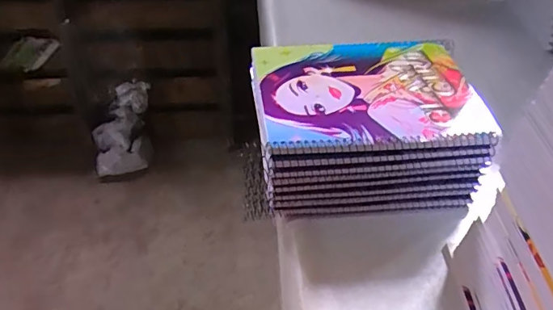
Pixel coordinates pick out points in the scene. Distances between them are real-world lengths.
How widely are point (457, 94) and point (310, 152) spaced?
6.10 inches

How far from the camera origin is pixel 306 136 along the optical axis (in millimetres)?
383

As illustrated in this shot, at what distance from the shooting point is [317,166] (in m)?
0.390

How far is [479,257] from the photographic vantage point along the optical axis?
0.380 meters

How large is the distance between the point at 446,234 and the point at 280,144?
185 mm

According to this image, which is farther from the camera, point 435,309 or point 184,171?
point 184,171

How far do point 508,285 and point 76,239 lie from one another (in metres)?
1.235

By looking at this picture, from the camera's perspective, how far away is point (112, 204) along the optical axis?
1.521m

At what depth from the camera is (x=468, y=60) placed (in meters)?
0.804

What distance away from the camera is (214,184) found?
150.8 centimetres

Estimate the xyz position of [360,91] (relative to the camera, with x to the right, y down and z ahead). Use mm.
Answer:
(76, -57, 430)

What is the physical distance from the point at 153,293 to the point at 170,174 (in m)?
0.389

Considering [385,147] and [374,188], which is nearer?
[385,147]

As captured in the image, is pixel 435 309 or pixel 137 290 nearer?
pixel 435 309

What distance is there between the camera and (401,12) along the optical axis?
28.52 inches

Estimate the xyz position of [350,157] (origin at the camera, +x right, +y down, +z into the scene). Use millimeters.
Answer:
(60, 2, 387)

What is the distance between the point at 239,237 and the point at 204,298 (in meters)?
0.230

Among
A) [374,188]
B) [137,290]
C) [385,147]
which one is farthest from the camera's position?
[137,290]

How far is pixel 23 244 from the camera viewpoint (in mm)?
1335

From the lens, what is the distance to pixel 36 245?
4.346 ft

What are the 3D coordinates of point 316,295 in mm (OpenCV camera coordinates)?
(33, 116, 392)

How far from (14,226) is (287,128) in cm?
145.9

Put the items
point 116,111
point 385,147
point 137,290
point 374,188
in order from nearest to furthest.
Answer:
point 385,147
point 374,188
point 137,290
point 116,111
